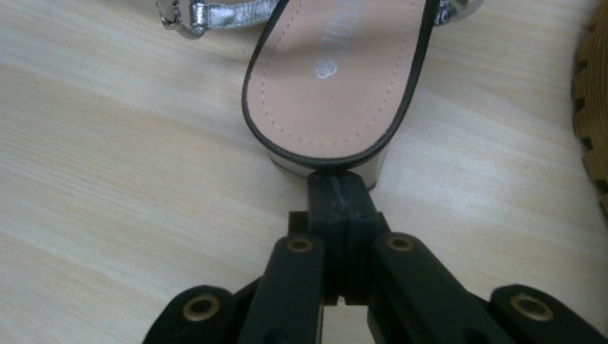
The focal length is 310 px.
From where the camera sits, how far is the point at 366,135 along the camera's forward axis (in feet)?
0.288

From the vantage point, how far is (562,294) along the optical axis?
12.9 centimetres

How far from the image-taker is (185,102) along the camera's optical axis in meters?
0.158

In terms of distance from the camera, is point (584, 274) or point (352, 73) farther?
point (584, 274)

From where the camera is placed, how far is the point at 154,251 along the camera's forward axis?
0.144 meters

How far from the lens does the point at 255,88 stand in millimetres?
95

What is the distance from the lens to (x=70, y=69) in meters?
0.167

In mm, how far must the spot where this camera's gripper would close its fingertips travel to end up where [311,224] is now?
36

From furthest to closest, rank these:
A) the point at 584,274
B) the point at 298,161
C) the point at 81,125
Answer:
the point at 81,125 > the point at 584,274 > the point at 298,161

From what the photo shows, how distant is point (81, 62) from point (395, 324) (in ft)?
0.641

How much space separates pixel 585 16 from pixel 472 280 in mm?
139

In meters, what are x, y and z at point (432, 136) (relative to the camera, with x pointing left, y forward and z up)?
(-0.060, 0.145, 0.016)

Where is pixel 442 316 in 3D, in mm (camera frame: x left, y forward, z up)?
(-23, 50, -23)

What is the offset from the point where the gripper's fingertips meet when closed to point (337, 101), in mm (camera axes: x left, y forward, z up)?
(-1, -21, 27)

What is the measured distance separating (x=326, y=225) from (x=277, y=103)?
4.0cm

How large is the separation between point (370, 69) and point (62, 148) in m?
0.158

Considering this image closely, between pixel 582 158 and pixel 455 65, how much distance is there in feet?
0.227

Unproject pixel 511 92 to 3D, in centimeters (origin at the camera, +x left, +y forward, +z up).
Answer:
(-9.8, 14.6, 3.8)

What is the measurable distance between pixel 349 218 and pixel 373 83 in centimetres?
4.1

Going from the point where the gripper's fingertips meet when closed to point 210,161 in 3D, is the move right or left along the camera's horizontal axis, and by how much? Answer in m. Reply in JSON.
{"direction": "left", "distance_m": 0.054}

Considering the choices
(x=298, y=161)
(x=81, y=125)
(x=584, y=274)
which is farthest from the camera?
(x=81, y=125)

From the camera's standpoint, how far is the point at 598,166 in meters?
0.130

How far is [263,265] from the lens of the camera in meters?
0.139

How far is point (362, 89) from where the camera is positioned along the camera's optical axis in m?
0.092

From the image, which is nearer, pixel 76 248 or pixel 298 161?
pixel 298 161

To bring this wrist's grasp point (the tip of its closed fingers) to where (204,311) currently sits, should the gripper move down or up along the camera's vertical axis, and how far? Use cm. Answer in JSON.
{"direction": "down", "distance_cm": 1.9}
